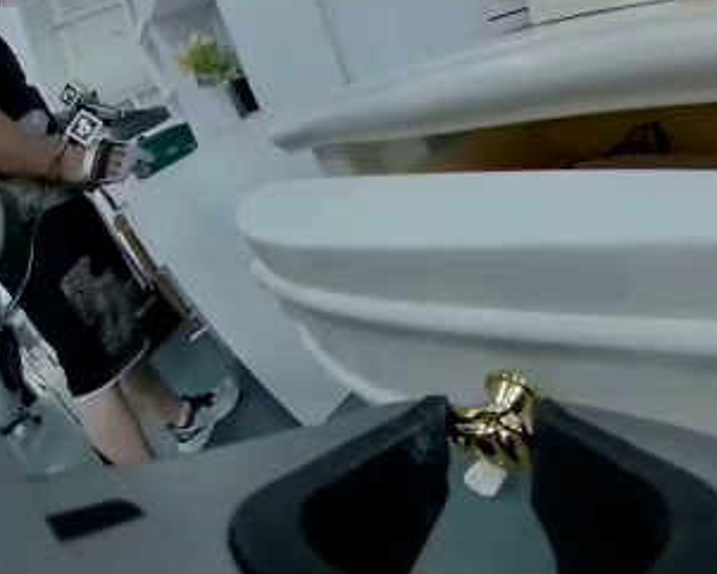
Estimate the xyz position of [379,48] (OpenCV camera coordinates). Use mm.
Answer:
(17, -533, 716)

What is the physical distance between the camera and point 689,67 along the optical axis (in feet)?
0.207

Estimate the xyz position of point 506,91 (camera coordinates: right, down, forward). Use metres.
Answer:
(0.053, -0.075, 0.115)

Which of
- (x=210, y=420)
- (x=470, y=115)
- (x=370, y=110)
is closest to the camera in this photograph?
(x=470, y=115)

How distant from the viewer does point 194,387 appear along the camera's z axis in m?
1.516

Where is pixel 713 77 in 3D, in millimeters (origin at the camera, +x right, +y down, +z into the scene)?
(103, -63, 60)

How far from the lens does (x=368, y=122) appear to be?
191 mm

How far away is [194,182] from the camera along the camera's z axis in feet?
2.433

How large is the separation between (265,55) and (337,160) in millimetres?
630

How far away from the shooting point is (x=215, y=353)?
162.4cm

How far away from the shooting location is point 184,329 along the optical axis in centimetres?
196.3

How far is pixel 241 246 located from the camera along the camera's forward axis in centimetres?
82.8

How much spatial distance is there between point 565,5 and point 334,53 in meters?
0.685

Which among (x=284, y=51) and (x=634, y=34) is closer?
(x=634, y=34)

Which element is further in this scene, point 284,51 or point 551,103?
point 284,51

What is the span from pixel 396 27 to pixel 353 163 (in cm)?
56.5

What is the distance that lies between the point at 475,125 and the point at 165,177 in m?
0.732

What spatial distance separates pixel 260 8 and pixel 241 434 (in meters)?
1.165

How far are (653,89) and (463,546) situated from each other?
2.548ft

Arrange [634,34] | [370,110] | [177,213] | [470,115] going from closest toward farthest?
[634,34]
[470,115]
[370,110]
[177,213]

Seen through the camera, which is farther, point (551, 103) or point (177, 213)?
point (177, 213)

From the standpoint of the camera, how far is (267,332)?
90.4 cm

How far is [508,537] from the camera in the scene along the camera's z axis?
570 millimetres
